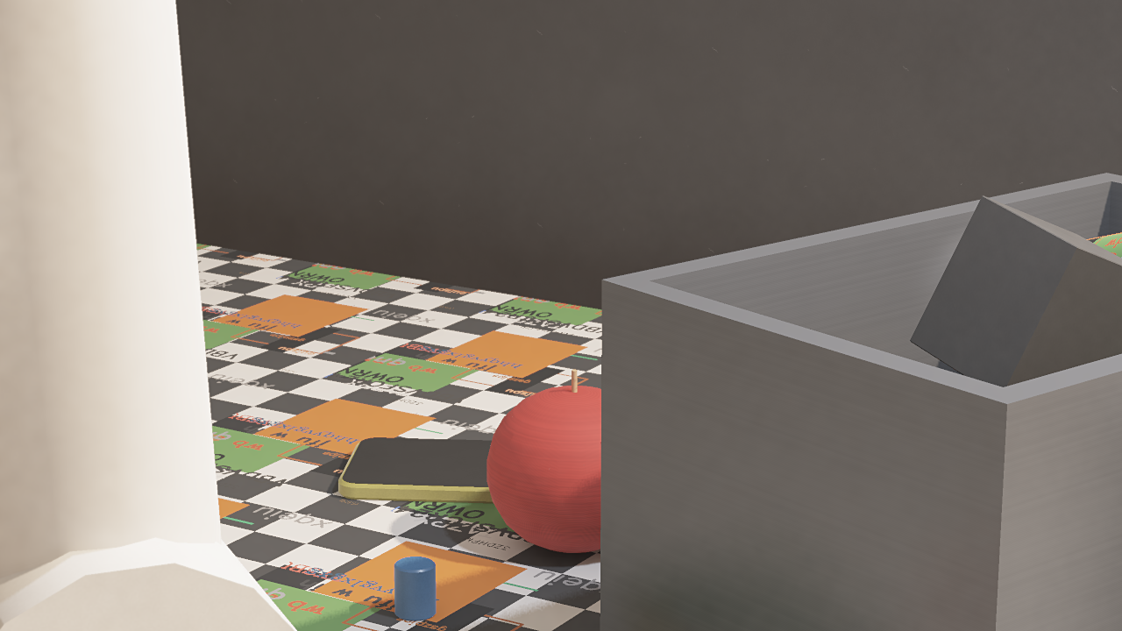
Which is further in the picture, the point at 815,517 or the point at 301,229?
the point at 301,229

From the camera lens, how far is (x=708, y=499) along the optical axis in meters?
0.90

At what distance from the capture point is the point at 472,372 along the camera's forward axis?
139.5 centimetres

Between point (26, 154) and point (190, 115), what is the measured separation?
1.21 meters

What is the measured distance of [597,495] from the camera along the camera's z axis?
1.09 meters

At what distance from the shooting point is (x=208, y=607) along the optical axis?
598 mm

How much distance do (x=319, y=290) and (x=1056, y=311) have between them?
0.73 m

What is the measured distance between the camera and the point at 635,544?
3.091 ft

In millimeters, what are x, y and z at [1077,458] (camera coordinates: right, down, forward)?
(171, 47, 811)

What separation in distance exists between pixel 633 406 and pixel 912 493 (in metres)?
0.14

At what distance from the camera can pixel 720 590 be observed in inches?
35.70

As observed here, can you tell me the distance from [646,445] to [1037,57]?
587mm

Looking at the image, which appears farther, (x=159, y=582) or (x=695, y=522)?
(x=695, y=522)

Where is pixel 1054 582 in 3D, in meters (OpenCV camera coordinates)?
(0.165, 0.089, 0.817)

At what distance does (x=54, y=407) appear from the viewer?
1.927 ft

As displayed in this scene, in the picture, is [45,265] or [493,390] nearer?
[45,265]

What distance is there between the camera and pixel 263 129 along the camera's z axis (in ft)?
5.70

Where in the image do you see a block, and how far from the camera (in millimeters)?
(1022,300), 925 millimeters
